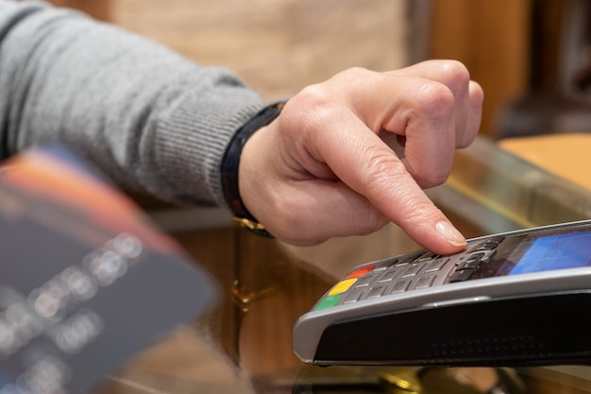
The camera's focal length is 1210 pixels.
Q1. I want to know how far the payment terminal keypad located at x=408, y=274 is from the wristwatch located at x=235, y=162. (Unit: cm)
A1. 14.5

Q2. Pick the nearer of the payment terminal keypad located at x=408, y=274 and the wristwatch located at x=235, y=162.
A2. payment terminal keypad

